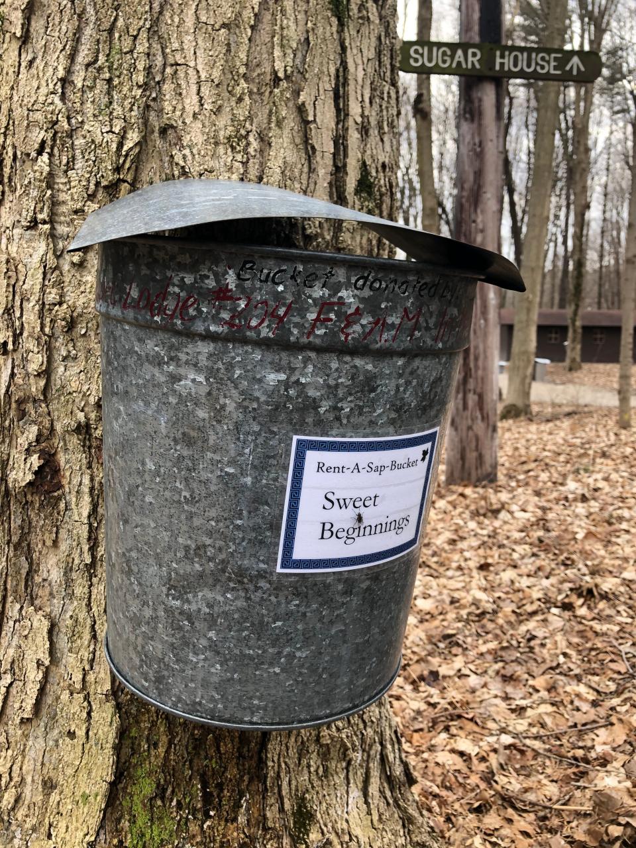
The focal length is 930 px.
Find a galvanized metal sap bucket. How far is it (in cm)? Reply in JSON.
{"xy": [269, 451], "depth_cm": 61.0}
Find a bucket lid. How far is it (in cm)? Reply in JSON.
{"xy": [275, 206], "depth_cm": 58.1}
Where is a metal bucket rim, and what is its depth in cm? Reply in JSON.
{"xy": [297, 253], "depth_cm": 58.4}
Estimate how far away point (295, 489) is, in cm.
61.5
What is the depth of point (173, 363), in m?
0.61
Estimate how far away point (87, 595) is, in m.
0.73
